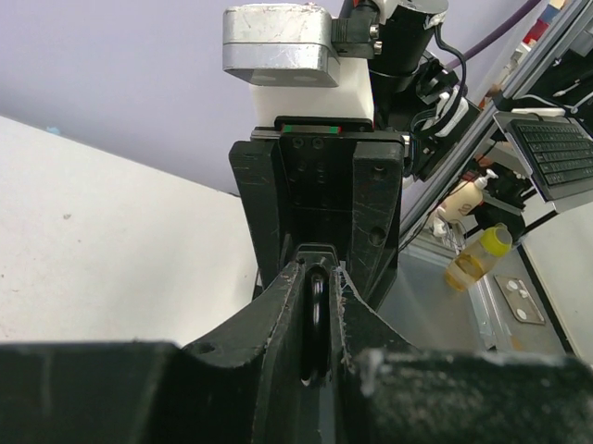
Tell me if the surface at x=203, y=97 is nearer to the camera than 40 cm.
no
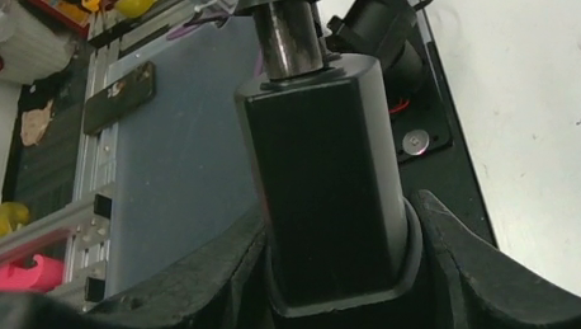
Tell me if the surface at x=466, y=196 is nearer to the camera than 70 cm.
yes
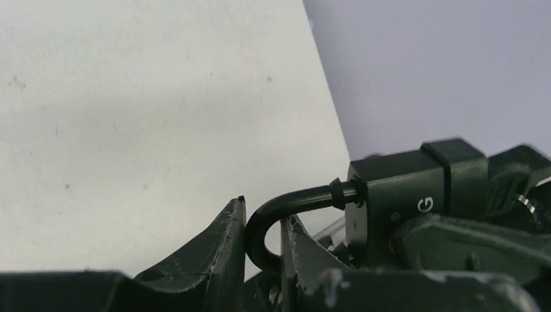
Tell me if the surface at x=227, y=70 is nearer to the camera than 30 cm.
no
